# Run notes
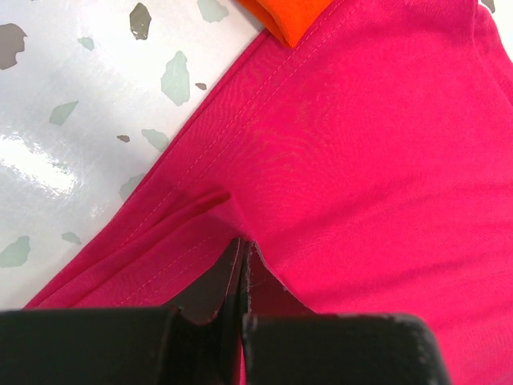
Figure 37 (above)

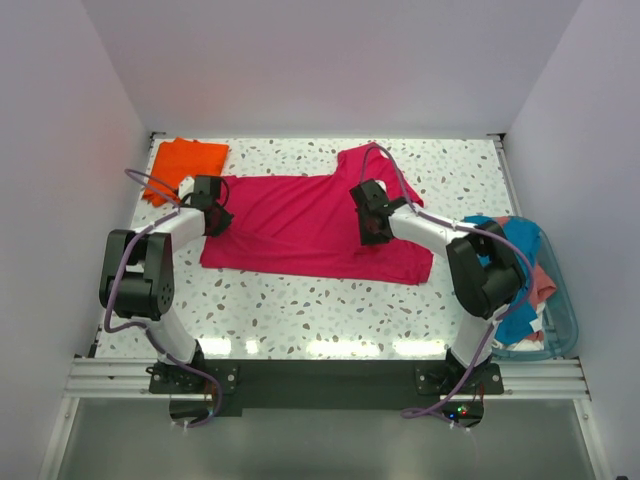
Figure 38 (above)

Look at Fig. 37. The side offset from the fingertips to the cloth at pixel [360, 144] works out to 6.4 centimetres right.
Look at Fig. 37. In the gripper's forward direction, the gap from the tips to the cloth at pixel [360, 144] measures 5.6 centimetres.
